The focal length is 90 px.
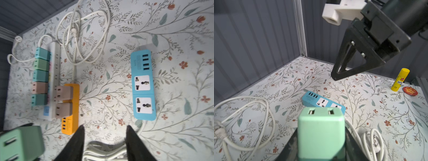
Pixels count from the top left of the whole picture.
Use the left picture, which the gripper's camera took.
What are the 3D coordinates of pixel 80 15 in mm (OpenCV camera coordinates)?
(-114, -260, 380)

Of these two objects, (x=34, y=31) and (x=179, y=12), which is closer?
(x=179, y=12)

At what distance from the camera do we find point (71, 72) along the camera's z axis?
1.202ft

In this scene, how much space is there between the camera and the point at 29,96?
0.472 meters

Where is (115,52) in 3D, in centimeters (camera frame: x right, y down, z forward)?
(2.8, -8.7, 29.6)

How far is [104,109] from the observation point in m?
0.290

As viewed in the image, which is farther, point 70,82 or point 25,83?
point 25,83

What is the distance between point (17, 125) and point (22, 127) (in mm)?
564

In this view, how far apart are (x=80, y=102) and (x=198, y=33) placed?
379 millimetres

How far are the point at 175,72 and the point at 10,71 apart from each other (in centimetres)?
90.5

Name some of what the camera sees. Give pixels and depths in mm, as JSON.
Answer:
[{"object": "blue power strip", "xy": [142, 84], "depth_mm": 225}, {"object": "white power strip", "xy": [56, 67], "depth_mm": 379}]

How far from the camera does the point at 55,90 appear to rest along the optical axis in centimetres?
36.7

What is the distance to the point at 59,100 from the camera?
0.893 feet

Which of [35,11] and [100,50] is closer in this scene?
[100,50]

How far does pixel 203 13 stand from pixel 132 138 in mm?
311

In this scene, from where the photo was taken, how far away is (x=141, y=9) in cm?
27.5

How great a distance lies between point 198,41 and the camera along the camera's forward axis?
21.1 centimetres

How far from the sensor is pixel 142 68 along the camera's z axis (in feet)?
0.748
